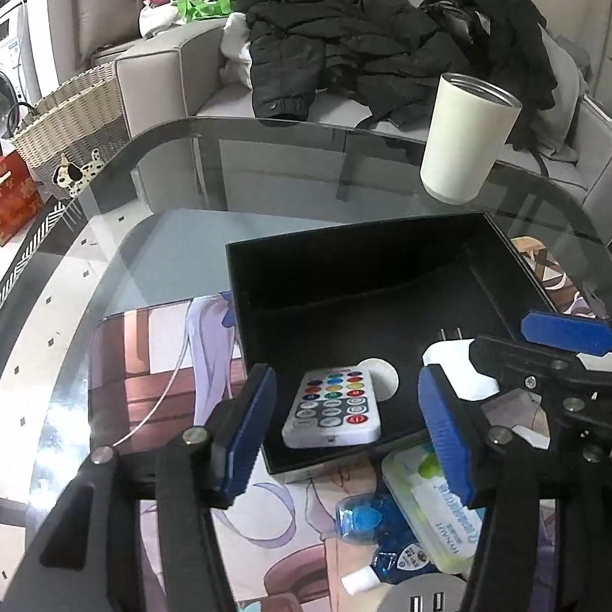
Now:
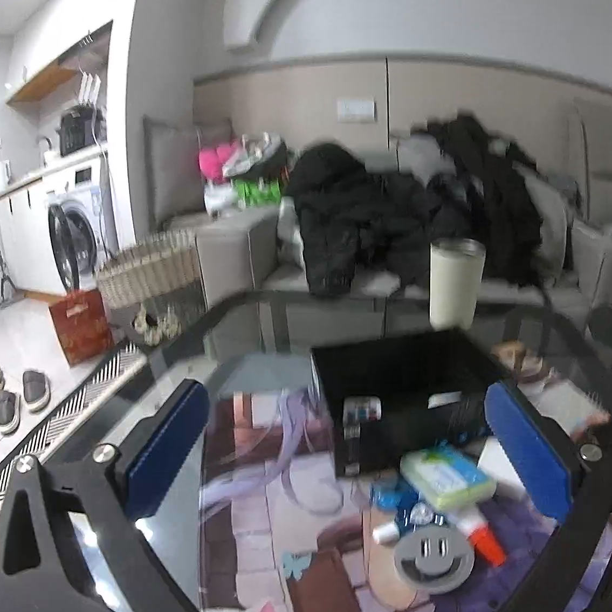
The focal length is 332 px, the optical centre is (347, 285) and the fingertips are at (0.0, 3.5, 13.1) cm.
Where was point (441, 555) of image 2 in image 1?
[435, 611]
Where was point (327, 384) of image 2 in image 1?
[252, 304]
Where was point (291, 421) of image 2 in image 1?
[207, 362]
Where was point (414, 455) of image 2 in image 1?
[406, 456]
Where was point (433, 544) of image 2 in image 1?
[427, 600]
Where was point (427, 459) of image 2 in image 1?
[428, 469]
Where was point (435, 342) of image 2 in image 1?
[439, 228]
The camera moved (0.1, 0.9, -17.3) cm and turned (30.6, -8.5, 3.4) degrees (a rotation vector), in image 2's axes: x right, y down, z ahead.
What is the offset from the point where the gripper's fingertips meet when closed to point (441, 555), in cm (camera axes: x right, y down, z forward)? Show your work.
Match in image 1: (435, 611)
Lens distortion: too large to triangulate
Estimated depth ≈ 16.7 cm
Right of the camera ≈ 6.5 cm
Down from the camera ≈ 18.8 cm
From the fingertips = (right, down, depth) − fingertips = (6.5, 18.8, 16.7) − (0.0, 3.5, 13.1) = (6.5, 15.3, 3.6) cm
Is that point where the fingertips would close? no
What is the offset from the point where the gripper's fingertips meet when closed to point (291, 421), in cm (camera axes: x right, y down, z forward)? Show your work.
Match in image 1: (207, 362)
Lens distortion: large, but it has little effect on this depth
Without the rotation = (207, 362) rotated by (-30.6, 8.5, -3.4) degrees = (239, 599)
Shift in y = 599 − 421 = 178 px
Pixels from centre = 599 − 285 = 314 px
Depth = (focal length × move down − pixels from centre × move ahead) / shift = (332 × 0.9 − 314 × (-17.3)) / 178 = (298.8 − (-5432.2)) / 178 = 5731 / 178 = 32.2 cm
Right of the camera ≈ -5.8 cm
Down from the camera ≈ 14.1 cm
From the fingertips = (right, down, depth) − fingertips = (-5.8, 14.1, 32.2) − (0.0, 3.5, 13.1) = (-5.8, 10.6, 19.1) cm
Is that point where the fingertips would close? no
